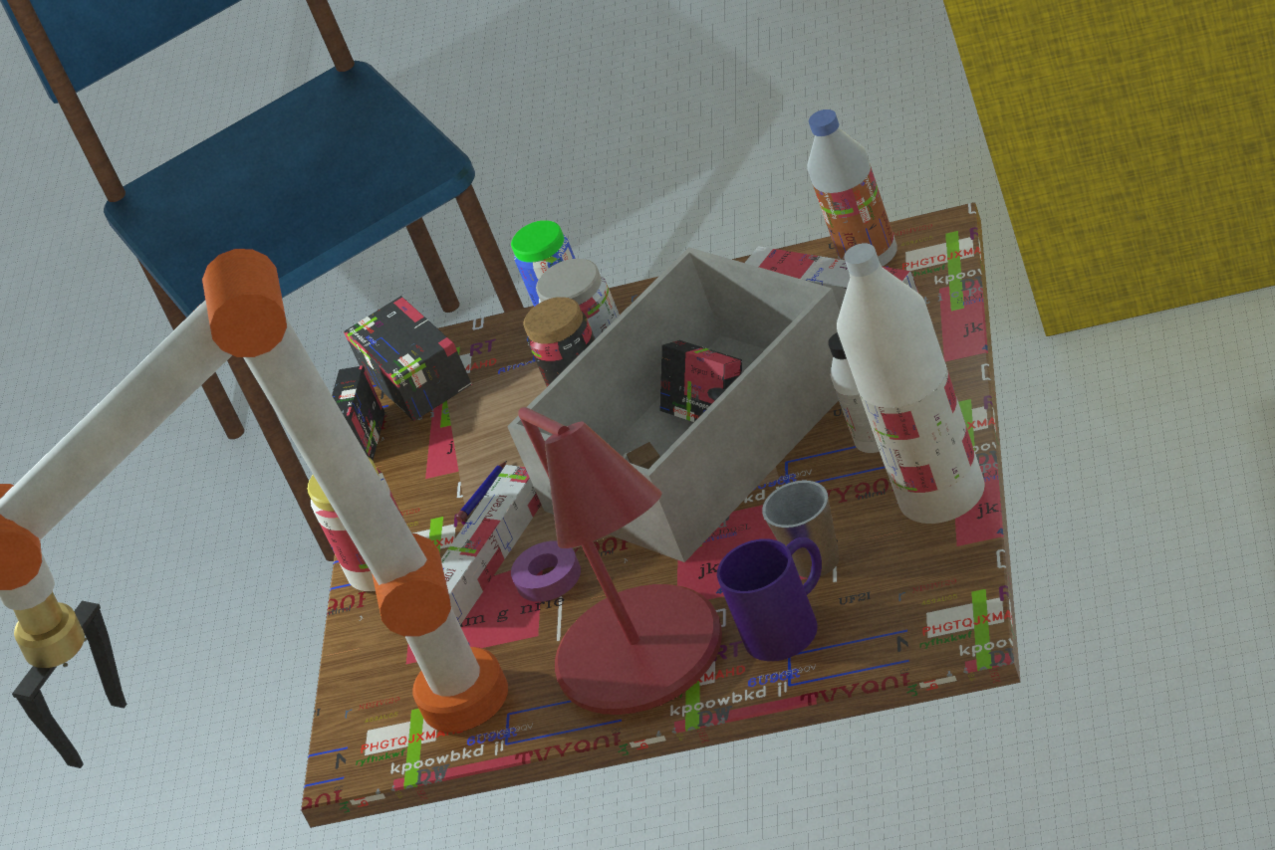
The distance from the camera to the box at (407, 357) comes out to 12.7 ft.
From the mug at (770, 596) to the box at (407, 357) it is 2.2 ft.
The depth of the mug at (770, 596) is 11.0 ft.
